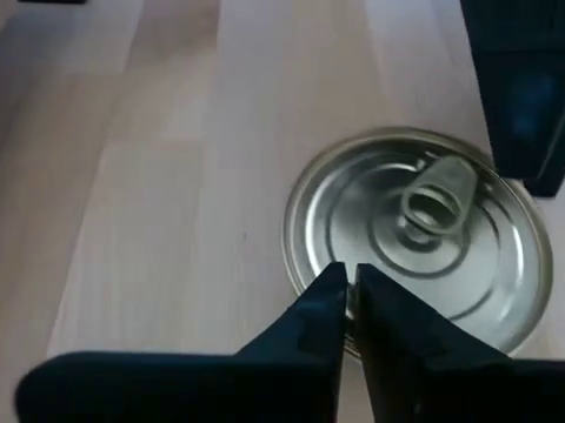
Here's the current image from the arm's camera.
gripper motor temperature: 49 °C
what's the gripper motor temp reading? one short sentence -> The gripper motor temperature reads 49 °C.
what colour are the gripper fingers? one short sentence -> The gripper fingers are black.
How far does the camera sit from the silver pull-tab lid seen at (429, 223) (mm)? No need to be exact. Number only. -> 125
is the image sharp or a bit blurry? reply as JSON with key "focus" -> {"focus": "a bit blurry"}
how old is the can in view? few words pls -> Can't tell from the photo.
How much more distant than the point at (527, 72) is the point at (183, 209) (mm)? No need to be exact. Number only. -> 51
